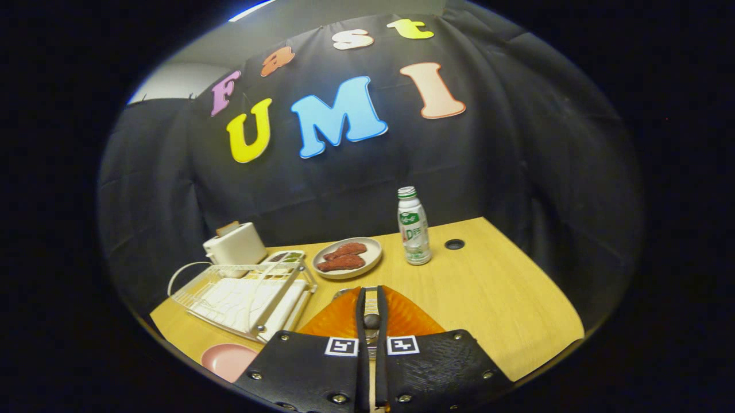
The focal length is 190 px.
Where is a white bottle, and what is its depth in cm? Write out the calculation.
Position in the image: (412, 214)
Endpoints: (399, 227), (427, 224)
Apparent span = √((427 - 399)² + (227 - 224)²) = 28 px
True span ≈ 5.8 cm
Depth = focal length · true span / apparent span = 190 · 5.8 / 28 = 39.4 cm
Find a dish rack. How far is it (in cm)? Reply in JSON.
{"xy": [251, 304], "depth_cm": 32.6}
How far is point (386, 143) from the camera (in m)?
0.577
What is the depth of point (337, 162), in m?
0.624
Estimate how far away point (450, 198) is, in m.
0.593
